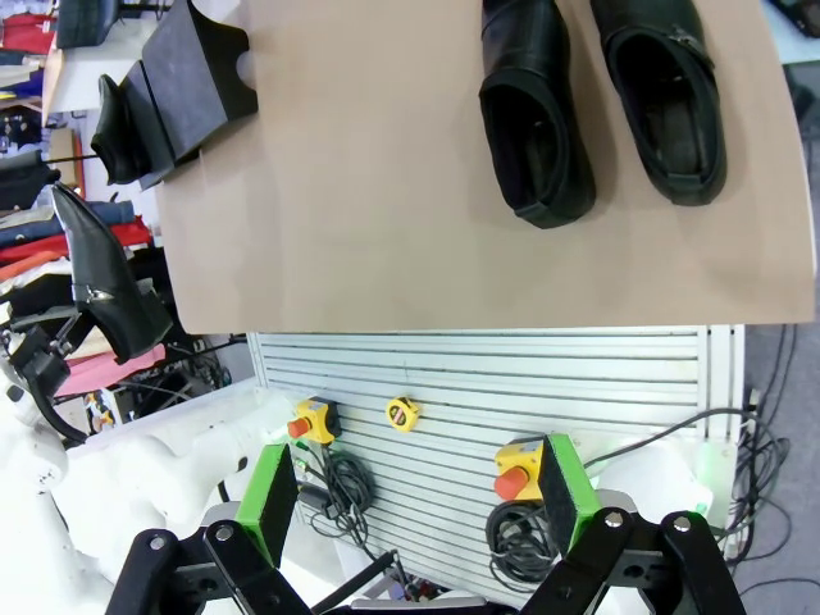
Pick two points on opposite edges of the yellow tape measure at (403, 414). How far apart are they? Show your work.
Physical span ≈ 6.2 cm
Opposite edges: (390, 401), (414, 426)
Apparent span = √((414 - 390)² + (426 - 401)²) = 35 px
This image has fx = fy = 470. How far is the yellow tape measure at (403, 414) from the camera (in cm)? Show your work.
Distance = focal length · physical span / apparent span = 470 · 6.2 / 35 = 83.3 cm
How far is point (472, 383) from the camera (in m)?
0.717
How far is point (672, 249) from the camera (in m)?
0.363
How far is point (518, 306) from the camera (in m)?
0.480
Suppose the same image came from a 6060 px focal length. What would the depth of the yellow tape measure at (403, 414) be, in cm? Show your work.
Distance = focal length · physical span / apparent span = 6060 · 6.2 / 35 = 1073.5 cm
